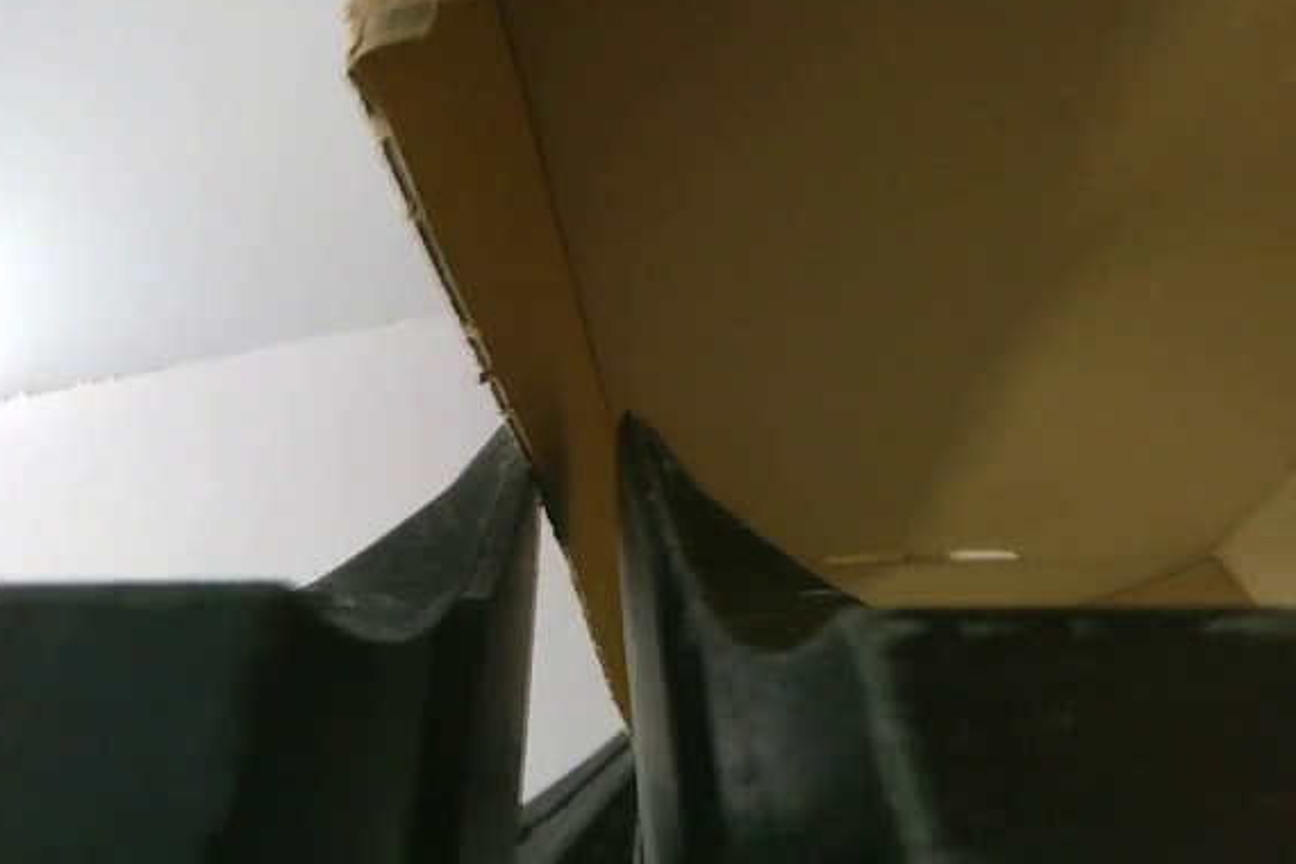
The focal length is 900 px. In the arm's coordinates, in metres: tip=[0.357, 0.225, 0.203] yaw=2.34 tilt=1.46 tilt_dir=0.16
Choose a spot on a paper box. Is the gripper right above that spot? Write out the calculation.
Paper box: at (833, 119)
Going straight down, the gripper lands at: (578, 439)
Error right in the image ≈ -0.043 m (measured in the arm's xy plane; from this camera angle, the point appears right of the landing spot)
Error up in the image ≈ -0.008 m (measured in the arm's xy plane; from this camera angle, the point appears above the landing spot)
Image right, in the arm's axes = (cos(yaw), sin(yaw)) = (cos(2.34), sin(2.34)) = (-0.696, 0.718)
Image up, in the arm's axes = (-sin(yaw), cos(yaw)) = (-0.718, -0.696)
Move = error right * image right + error up * image up = -0.043 * (-0.696, 0.718) + (-0.008) * (-0.718, -0.696) = (0.036, -0.025) m
New position = tip + move = (0.357, 0.225) + (0.036, -0.025) = (0.393, 0.200) m
Distance to move = sqrt(0.036^2 + (-0.025)^2) = 0.044 m
Lined up (within 0.02 m)? 0.044 >= 0.02, so no
